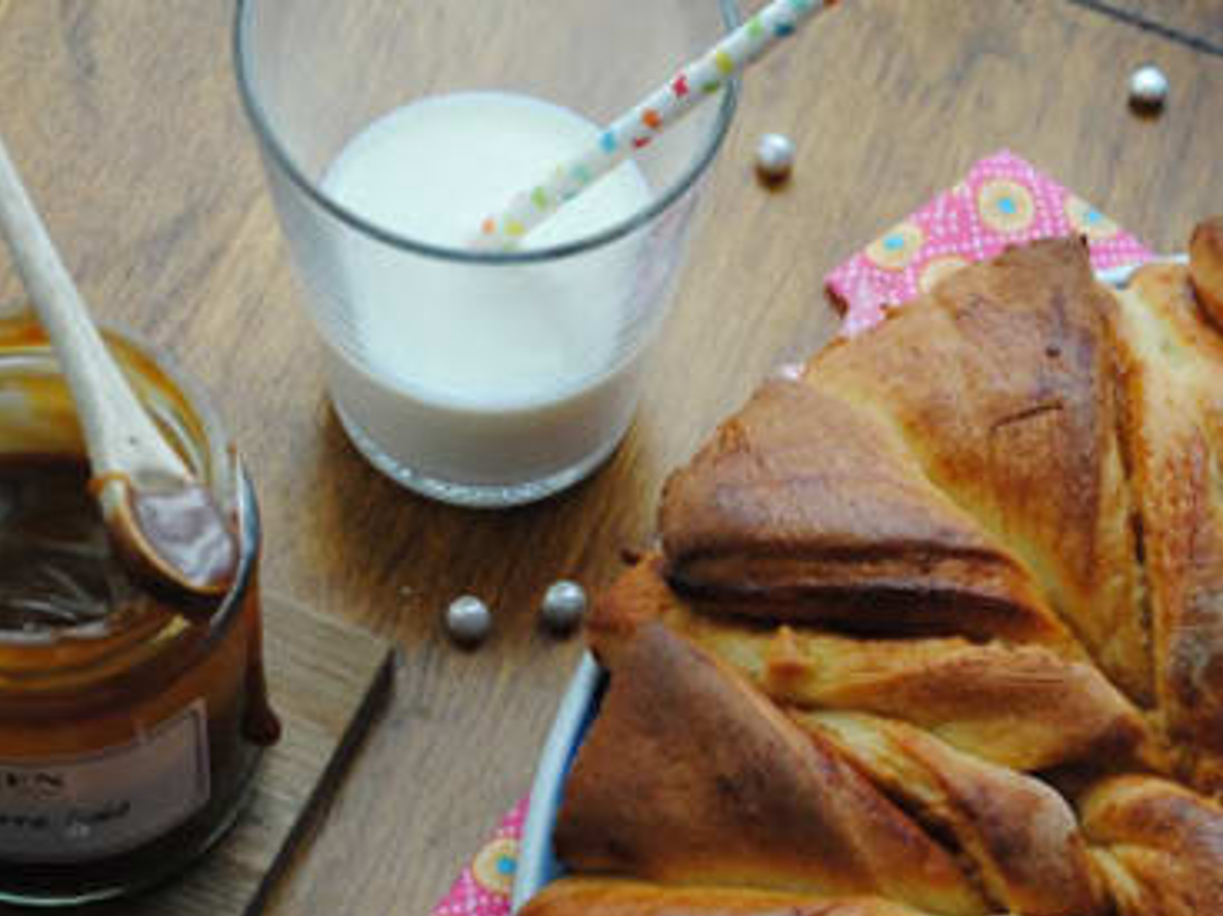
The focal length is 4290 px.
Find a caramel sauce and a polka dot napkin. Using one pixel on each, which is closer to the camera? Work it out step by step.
Caramel sauce: at (8, 547), depth ~ 74.6 cm
Polka dot napkin: at (974, 238), depth ~ 85.8 cm
Comparison: 74.6 < 85.8
Closer: caramel sauce
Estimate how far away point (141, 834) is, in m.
0.77
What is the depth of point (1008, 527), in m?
0.74
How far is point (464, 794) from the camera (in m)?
0.81
